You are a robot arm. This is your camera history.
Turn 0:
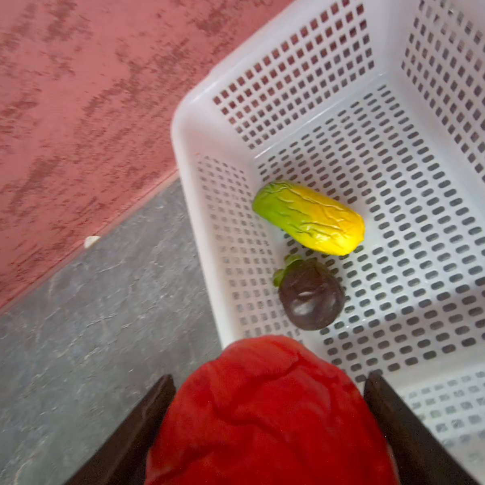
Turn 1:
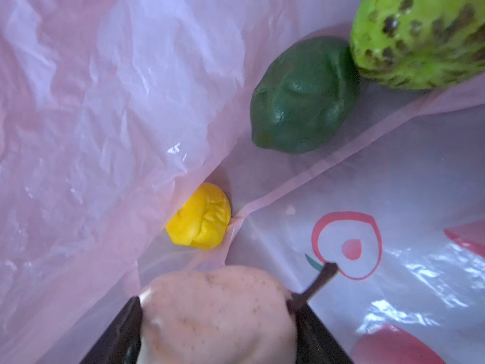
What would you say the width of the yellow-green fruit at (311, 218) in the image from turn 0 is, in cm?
4.9
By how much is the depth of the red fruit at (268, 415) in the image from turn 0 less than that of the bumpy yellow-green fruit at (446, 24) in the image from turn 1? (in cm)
3.1
